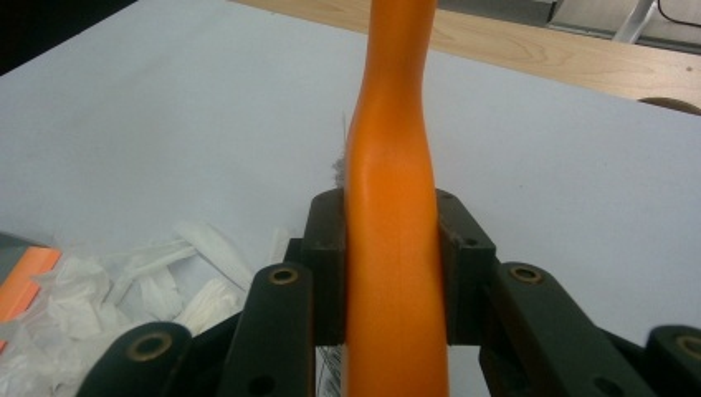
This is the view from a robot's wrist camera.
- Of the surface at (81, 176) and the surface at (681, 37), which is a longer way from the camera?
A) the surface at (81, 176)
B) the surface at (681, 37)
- B
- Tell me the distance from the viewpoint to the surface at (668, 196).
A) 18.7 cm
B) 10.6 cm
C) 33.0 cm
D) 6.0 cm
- A
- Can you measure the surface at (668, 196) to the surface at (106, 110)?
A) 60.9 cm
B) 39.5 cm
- B
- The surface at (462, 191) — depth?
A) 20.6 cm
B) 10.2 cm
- A
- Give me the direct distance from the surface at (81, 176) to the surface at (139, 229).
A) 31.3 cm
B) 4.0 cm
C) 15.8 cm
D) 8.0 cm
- D
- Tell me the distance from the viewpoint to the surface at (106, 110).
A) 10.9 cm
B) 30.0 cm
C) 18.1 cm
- B
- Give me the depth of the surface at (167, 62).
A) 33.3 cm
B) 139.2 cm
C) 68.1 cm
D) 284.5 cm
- A
